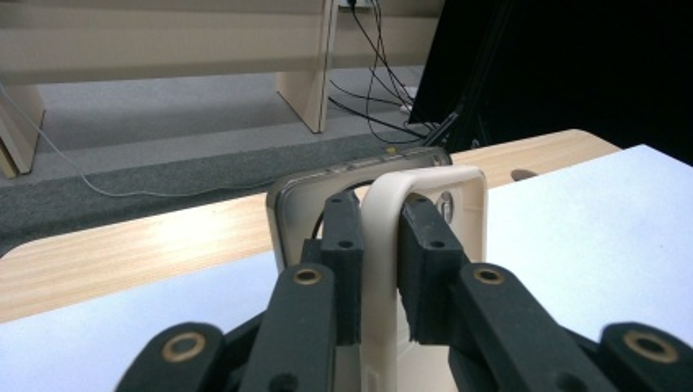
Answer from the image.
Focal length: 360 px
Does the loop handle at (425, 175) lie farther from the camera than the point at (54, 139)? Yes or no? no
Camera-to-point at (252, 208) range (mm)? Its depth is about 368 mm.
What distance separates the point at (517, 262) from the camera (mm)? 315 mm, roughly.
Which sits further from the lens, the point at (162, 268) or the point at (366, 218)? The point at (162, 268) is farther.
